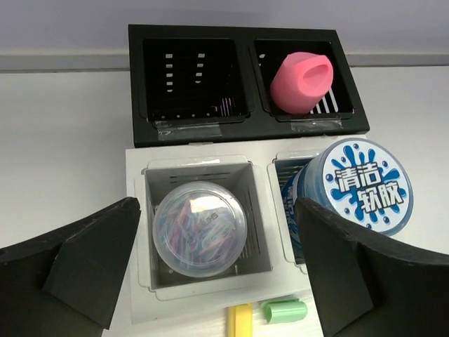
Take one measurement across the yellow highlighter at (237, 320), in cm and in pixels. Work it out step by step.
Physical size ≈ 2.3 cm
Edges: (228, 320), (252, 320)
Apparent size = 252 − 228 = 24 px
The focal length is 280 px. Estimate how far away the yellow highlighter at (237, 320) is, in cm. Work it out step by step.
Distance from the camera = focal length × physical size / apparent size = 280 × 2.3 / 24 = 26.8 cm
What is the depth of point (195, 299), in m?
0.157
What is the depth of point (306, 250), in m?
0.127
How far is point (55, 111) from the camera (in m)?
0.316
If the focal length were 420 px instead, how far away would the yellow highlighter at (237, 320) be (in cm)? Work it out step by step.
Distance from the camera = focal length × physical size / apparent size = 420 × 2.3 / 24 = 40.2 cm
